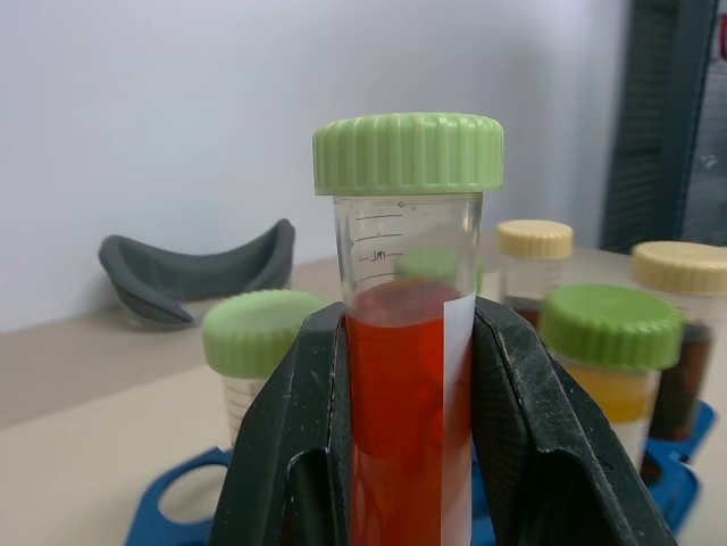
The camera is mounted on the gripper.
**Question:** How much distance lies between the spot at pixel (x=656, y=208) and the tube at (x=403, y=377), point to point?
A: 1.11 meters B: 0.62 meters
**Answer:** A

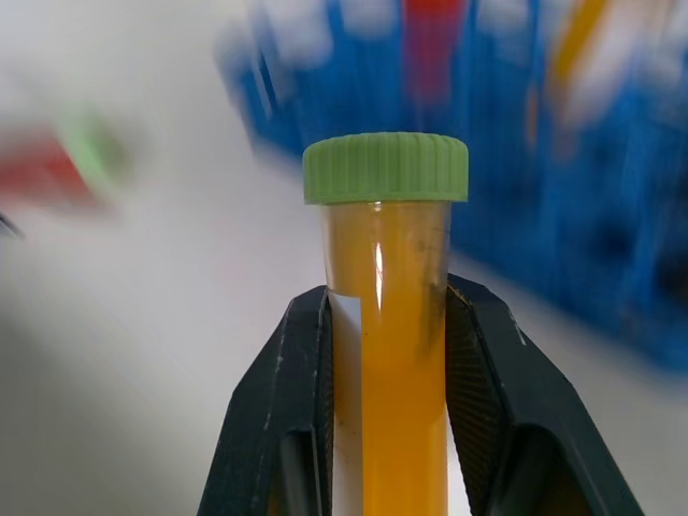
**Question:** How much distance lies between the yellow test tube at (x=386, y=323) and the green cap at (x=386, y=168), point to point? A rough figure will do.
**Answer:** 0.03 meters

